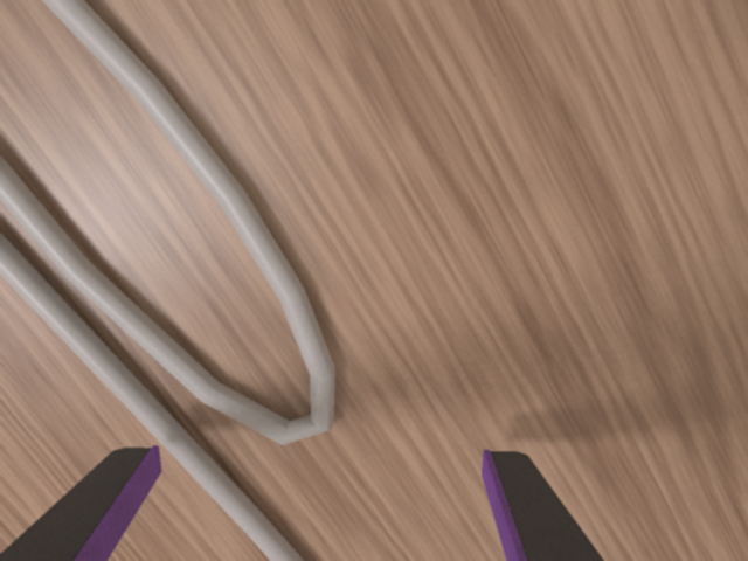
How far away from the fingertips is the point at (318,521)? My estimate: 0.026 m.
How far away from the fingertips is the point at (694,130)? My estimate: 0.088 m.
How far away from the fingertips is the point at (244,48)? My estimate: 0.075 m.
